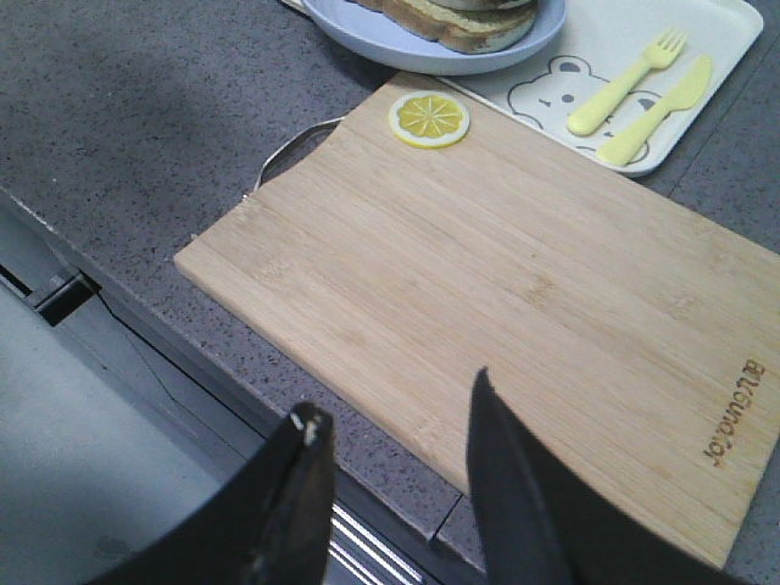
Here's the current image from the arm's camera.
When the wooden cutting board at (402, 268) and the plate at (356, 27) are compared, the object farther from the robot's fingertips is the plate.
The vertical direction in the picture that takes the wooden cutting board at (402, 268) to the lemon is up.
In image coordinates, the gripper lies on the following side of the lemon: left.
